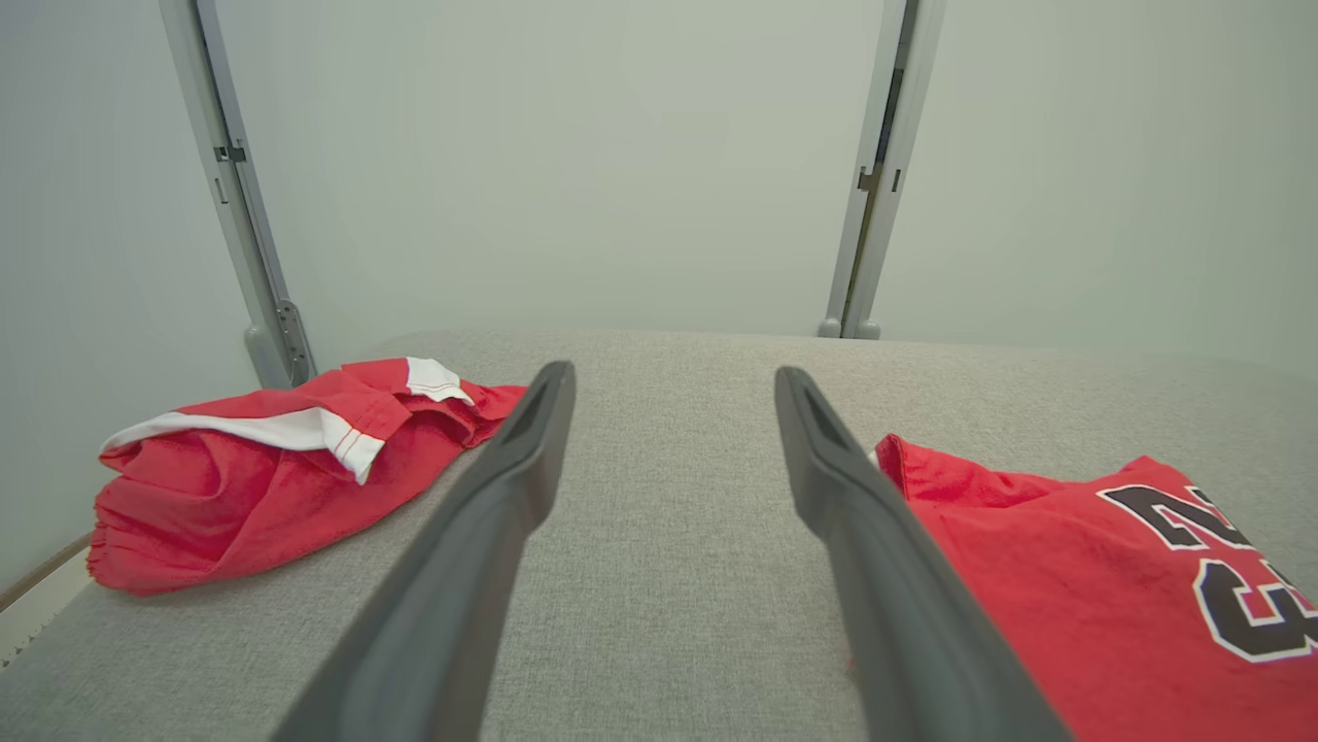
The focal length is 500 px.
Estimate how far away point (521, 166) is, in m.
0.79
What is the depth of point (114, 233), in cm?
53.7
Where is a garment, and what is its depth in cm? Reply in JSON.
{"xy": [263, 472], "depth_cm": 25.1}
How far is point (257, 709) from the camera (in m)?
0.20
